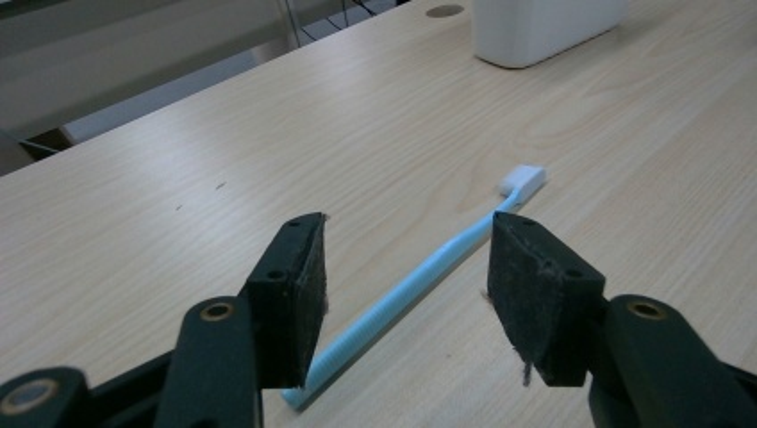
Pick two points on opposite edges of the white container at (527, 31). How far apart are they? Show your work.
True size ≈ 12.2 cm
Edge pixels: (474, 33), (600, 33)
Apparent size = 600 − 474 = 126 px
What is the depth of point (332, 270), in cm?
21.5
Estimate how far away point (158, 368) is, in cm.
6.4
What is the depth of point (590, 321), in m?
0.072
